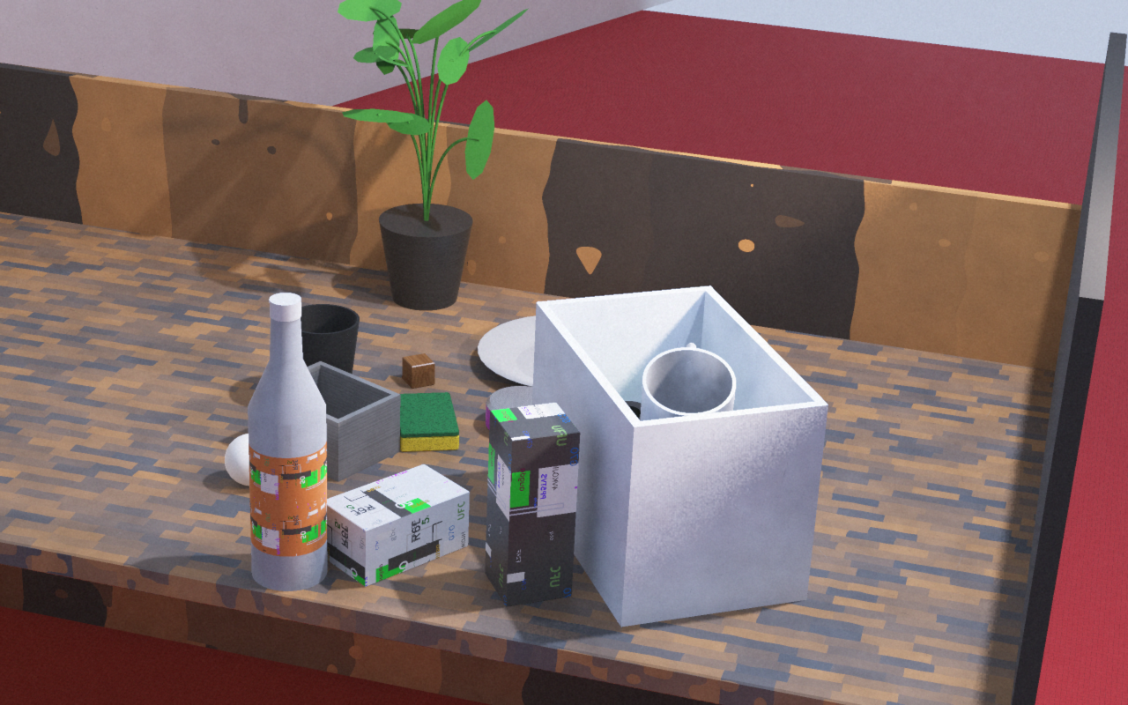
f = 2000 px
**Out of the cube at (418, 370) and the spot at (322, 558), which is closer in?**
the spot at (322, 558)

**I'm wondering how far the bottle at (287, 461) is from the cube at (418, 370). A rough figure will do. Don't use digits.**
fifty centimetres

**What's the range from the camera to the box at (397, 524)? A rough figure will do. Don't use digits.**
two hundred one centimetres

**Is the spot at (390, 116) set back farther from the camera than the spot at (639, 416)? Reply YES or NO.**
YES

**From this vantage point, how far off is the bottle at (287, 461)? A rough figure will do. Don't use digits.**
one hundred ninety-four centimetres

